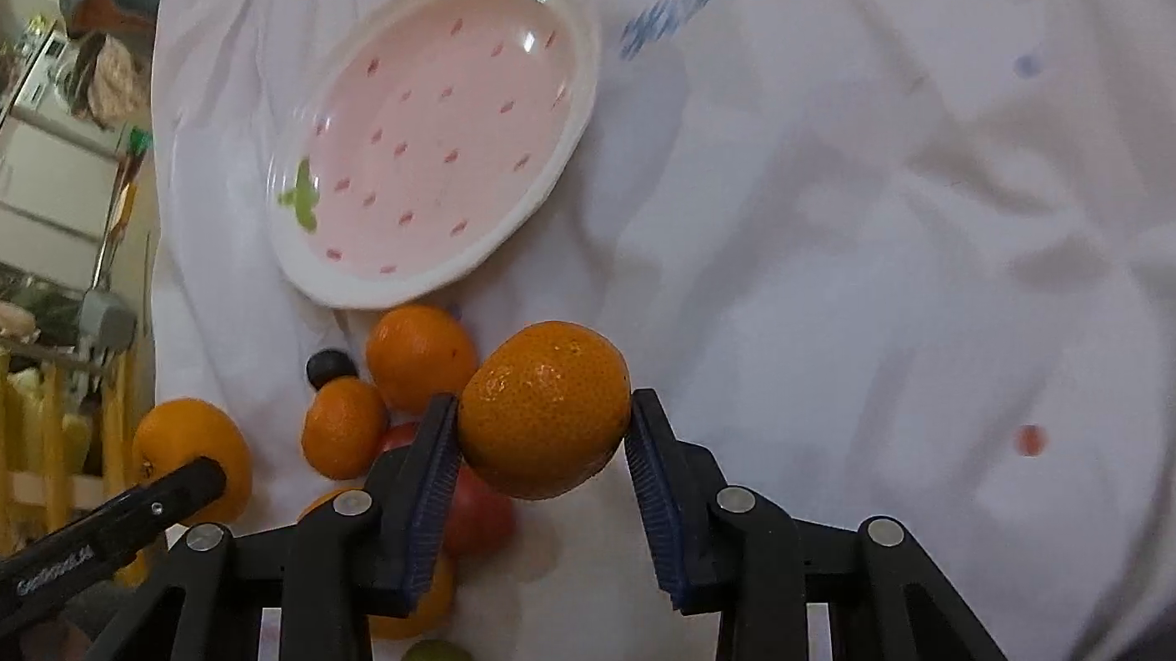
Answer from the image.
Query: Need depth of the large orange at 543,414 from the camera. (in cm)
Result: 10.1 centimetres
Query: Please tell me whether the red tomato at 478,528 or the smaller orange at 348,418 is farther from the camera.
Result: The smaller orange
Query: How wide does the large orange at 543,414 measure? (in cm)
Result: 4.1 centimetres
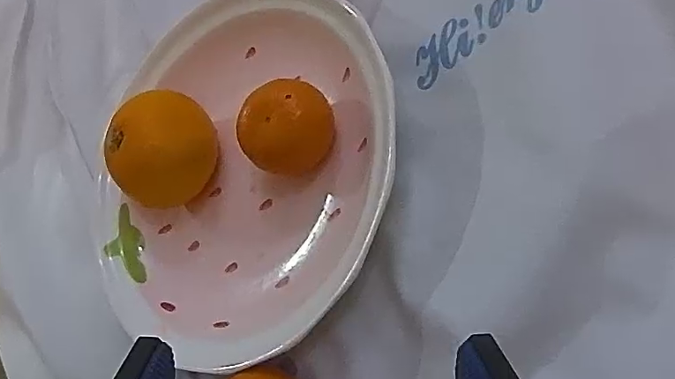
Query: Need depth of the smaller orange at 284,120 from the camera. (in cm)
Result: 22.8 centimetres
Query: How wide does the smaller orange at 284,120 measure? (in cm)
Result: 4.4 centimetres
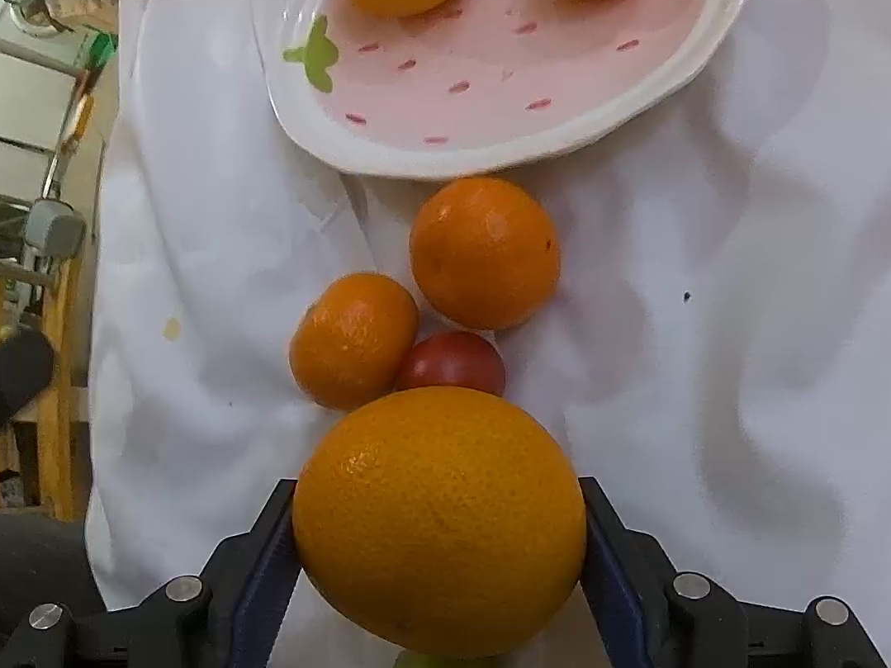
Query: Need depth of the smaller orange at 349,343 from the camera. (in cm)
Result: 14.8 centimetres
